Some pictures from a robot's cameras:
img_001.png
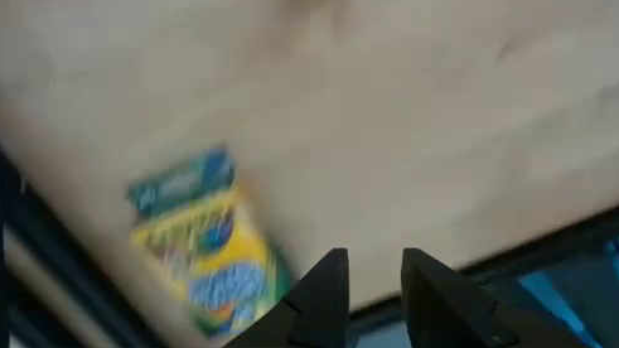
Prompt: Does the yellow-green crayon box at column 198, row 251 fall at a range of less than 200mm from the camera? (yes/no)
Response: no

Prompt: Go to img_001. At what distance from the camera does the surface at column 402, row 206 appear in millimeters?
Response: approx. 279mm

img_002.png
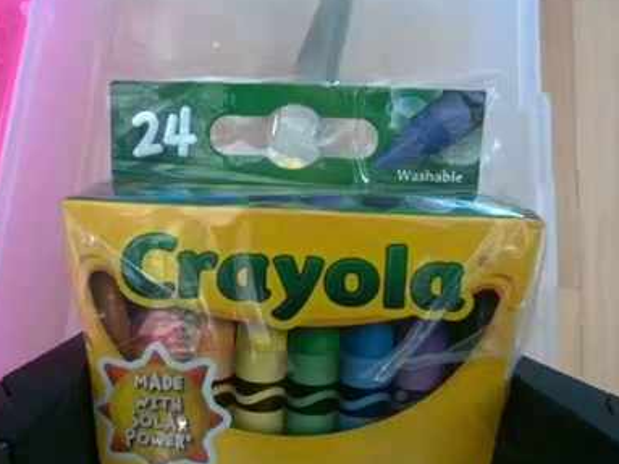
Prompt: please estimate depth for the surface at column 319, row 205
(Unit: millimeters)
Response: approx. 78mm

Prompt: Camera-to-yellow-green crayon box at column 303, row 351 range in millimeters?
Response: approx. 77mm

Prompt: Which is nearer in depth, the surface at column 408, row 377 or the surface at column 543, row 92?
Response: the surface at column 408, row 377

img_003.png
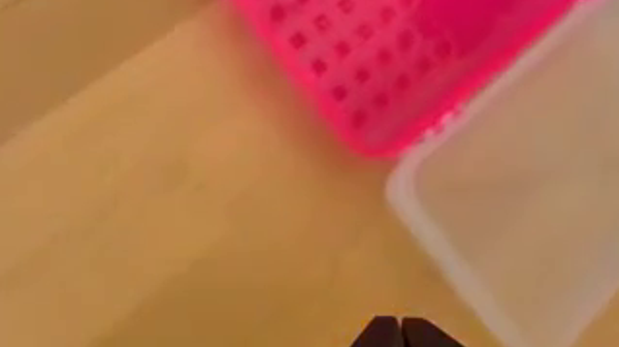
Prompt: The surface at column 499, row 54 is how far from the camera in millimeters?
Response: approx. 366mm

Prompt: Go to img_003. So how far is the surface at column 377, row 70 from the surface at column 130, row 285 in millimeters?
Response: approx. 169mm

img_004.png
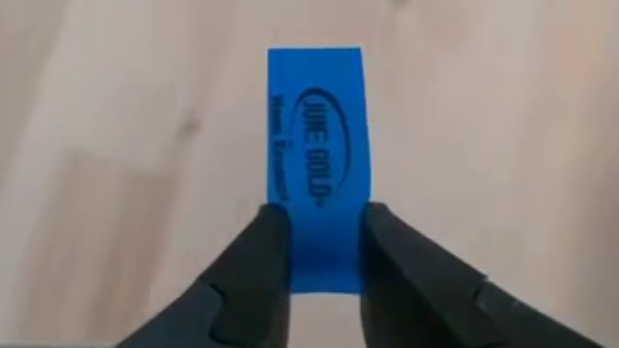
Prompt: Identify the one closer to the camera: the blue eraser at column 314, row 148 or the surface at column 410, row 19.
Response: the blue eraser at column 314, row 148

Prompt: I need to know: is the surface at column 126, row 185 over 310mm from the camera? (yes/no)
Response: no

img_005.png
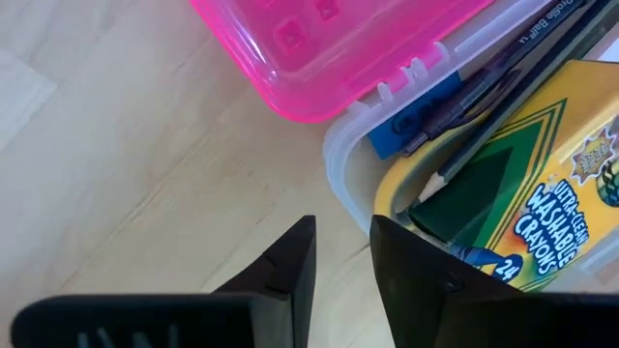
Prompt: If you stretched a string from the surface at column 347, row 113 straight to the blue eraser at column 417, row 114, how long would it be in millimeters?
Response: approx. 31mm

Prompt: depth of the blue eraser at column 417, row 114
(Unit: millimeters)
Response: approx. 132mm

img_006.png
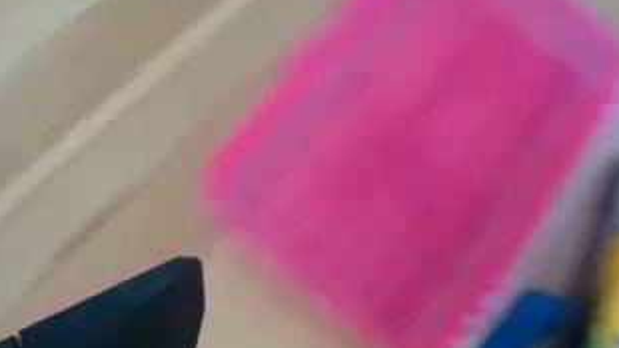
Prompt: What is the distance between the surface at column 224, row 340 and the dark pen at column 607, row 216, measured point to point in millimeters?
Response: approx. 205mm

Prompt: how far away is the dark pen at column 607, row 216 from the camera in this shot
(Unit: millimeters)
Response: approx. 326mm

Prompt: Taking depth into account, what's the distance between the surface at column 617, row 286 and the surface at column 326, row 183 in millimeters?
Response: approx. 148mm

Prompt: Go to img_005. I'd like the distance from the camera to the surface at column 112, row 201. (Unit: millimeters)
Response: approx. 127mm

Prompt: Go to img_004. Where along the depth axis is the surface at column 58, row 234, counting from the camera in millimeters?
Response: approx. 153mm

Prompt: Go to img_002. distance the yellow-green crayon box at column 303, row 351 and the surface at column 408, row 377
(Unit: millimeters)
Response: approx. 16mm

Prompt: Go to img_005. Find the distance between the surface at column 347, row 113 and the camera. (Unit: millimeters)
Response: approx. 126mm

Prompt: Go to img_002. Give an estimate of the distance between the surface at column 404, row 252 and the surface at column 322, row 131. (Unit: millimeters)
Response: approx. 27mm

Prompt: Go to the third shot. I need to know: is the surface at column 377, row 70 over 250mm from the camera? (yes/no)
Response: yes

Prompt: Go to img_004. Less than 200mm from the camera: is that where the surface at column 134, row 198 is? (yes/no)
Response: yes

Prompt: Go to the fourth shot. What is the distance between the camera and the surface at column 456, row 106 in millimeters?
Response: approx. 176mm

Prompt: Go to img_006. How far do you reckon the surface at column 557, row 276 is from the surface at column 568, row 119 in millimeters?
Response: approx. 93mm

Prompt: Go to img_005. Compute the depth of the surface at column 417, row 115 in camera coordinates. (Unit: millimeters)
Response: approx. 132mm

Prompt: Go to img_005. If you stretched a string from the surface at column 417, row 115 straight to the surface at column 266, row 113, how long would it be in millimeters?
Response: approx. 64mm

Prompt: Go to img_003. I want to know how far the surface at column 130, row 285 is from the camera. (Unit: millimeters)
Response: approx. 297mm

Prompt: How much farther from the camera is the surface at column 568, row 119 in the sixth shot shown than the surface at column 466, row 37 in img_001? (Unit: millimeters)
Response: 117mm

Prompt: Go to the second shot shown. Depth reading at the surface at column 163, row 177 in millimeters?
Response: approx. 90mm

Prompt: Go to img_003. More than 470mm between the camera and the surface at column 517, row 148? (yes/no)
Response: no

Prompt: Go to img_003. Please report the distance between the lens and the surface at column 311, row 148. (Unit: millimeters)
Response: approx. 332mm

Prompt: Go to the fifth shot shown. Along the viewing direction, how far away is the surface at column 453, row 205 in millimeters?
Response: approx. 123mm

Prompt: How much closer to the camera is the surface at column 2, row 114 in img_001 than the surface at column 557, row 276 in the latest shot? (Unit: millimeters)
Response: 70mm

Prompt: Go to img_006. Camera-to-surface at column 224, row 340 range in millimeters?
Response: approx. 305mm

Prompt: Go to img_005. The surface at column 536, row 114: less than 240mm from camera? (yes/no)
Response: yes

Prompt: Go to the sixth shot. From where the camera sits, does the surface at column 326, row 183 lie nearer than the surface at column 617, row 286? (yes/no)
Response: no

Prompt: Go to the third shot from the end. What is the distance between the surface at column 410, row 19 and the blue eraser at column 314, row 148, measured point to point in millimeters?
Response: approx. 87mm

